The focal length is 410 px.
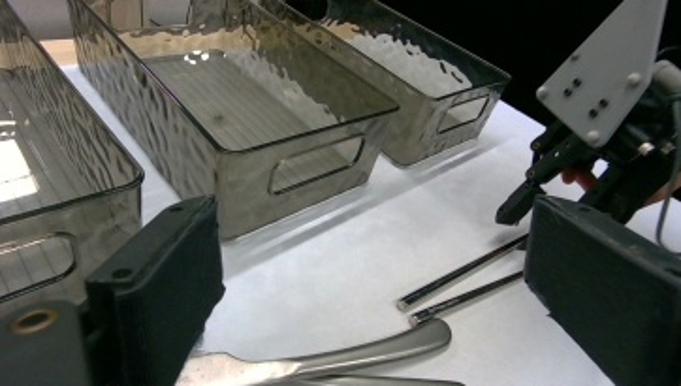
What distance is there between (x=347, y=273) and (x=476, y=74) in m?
0.300

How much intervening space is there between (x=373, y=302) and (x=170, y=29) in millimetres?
347

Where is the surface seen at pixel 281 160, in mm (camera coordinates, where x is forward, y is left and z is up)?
(252, 36, 20)

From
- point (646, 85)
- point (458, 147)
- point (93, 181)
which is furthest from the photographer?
point (458, 147)

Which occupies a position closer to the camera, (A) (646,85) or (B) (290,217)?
(A) (646,85)

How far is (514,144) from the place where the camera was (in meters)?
0.489

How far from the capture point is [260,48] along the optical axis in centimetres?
41.6

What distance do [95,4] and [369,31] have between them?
323mm

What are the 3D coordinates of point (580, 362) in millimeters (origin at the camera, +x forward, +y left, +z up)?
(269, -159, -112)

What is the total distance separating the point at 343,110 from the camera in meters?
0.357

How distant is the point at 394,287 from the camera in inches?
10.96

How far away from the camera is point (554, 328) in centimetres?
28.5

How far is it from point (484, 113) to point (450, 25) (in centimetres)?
43.3

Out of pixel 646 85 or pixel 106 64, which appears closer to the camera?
pixel 646 85

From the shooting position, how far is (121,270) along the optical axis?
0.215 ft

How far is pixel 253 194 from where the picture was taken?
25.5 centimetres

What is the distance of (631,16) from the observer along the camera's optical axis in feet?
0.717

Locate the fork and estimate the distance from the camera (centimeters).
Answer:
(320,364), 22.2 centimeters
